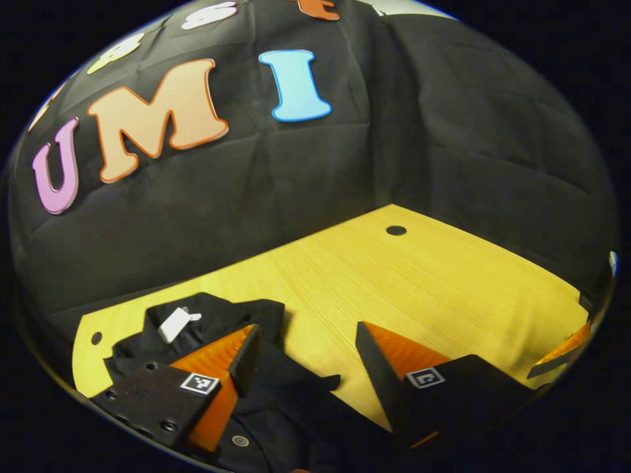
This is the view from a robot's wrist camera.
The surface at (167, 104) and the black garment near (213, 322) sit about 53.1 cm from each other.
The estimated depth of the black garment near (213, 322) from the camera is 27.5 cm.
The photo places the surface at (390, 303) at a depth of 29.2 cm.
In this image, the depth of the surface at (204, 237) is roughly 45.4 cm.
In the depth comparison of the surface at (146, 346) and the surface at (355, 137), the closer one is the surface at (146, 346).
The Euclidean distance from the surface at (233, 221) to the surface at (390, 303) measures 39.2 cm.
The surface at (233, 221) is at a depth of 47.0 cm.
